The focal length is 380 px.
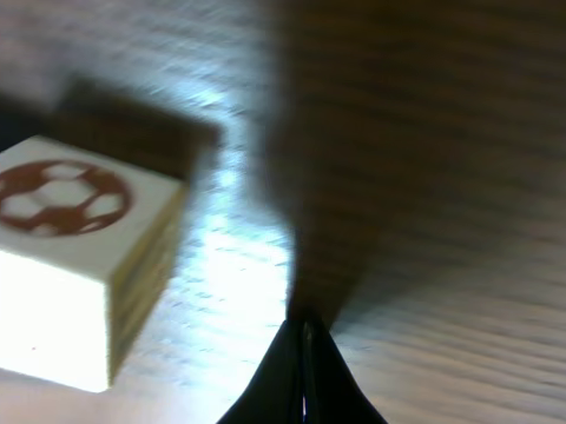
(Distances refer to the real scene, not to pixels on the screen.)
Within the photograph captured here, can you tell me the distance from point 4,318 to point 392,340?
0.08m

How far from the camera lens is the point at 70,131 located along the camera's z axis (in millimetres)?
75

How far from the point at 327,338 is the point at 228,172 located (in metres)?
0.04

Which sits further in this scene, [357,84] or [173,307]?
[173,307]

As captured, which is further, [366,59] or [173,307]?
[173,307]

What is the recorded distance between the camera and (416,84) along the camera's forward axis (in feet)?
0.20

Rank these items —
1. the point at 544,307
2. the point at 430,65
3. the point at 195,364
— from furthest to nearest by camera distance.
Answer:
the point at 195,364 → the point at 544,307 → the point at 430,65

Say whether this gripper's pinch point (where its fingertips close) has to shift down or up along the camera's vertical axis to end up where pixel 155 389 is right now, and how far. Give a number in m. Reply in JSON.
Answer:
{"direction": "down", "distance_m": 0.019}

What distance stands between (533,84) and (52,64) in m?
0.08

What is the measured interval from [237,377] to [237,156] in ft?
0.22

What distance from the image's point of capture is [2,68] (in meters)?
0.07

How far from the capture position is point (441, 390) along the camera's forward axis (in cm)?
10.0

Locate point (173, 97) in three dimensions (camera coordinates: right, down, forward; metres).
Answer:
(-0.019, -0.020, 0.068)

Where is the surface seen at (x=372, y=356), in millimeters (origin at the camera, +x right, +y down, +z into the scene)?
(23, 37, 96)

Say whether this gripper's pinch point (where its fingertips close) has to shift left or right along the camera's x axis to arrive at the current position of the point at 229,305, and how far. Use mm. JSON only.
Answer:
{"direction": "left", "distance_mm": 17}

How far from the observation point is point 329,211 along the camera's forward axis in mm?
76

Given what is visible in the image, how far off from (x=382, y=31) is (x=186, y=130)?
38 millimetres

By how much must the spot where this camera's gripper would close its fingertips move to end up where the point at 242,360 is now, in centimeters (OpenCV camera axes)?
(-1.5, 0.6, 1.0)

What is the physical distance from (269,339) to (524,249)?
0.205ft

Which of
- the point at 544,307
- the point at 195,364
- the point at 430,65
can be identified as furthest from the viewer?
the point at 195,364

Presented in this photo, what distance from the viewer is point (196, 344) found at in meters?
0.10

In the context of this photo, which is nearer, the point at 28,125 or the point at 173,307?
the point at 28,125

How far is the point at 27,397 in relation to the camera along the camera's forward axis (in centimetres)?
13.2

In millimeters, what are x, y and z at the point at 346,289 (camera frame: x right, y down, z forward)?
(14, 17, 86)

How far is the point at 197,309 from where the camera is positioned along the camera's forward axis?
9.6cm

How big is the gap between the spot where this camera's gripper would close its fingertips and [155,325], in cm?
3.8

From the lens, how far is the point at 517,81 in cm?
5.8
